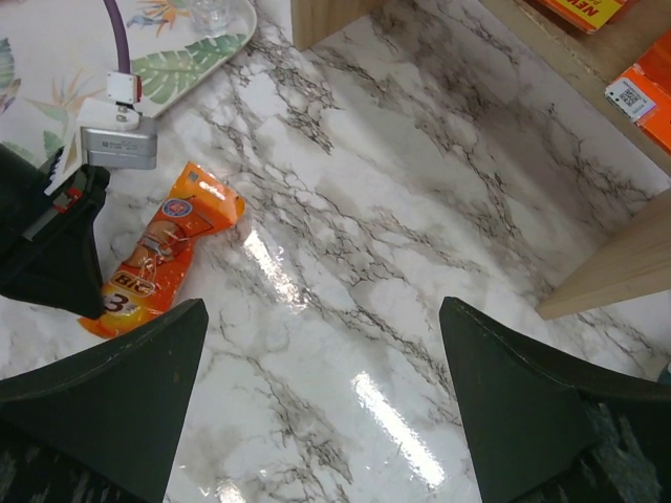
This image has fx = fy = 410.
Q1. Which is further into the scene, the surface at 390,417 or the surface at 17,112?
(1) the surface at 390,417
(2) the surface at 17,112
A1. 2

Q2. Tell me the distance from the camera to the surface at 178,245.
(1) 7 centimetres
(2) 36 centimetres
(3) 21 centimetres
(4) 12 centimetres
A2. 2

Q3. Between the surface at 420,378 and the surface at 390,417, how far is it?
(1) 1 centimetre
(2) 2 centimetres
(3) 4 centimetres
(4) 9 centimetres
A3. 3

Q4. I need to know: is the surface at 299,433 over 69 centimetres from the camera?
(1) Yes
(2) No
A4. 2

